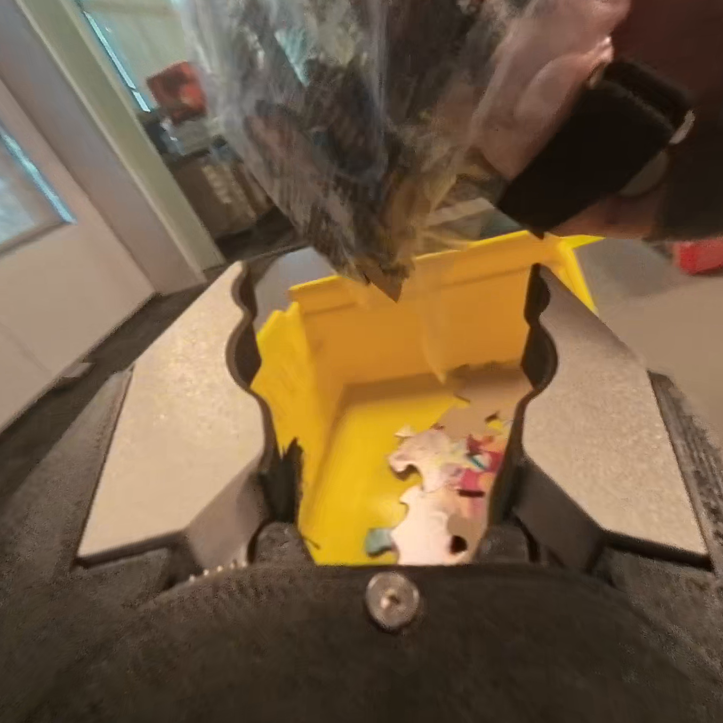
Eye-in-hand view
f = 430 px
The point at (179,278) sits 333.5 centimeters from the camera.
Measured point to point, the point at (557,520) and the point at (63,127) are 362.1 centimeters apart.
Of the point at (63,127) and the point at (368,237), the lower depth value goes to the point at (368,237).
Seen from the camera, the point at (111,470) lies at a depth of 7.5 centimeters.
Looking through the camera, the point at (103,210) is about 306.4 centimeters away.
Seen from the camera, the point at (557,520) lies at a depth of 6.8 centimeters.
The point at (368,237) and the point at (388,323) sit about 21.6 centimeters from each other.
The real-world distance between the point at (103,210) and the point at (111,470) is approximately 364.0 centimeters.
